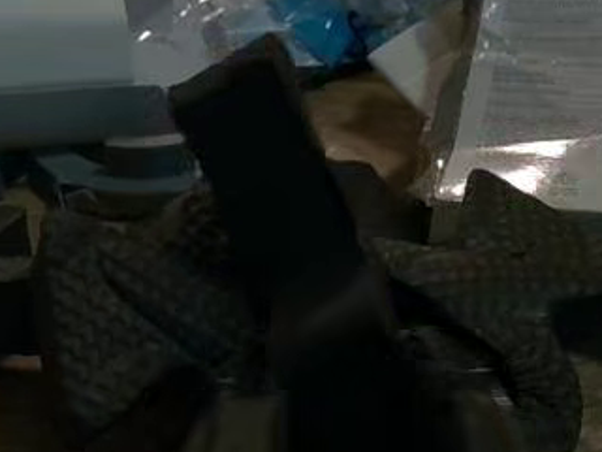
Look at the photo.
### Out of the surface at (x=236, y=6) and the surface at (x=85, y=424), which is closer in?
surface at (x=85, y=424)

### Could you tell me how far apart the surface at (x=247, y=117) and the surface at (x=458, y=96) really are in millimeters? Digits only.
84

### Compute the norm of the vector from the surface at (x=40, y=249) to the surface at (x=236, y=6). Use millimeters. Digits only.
133

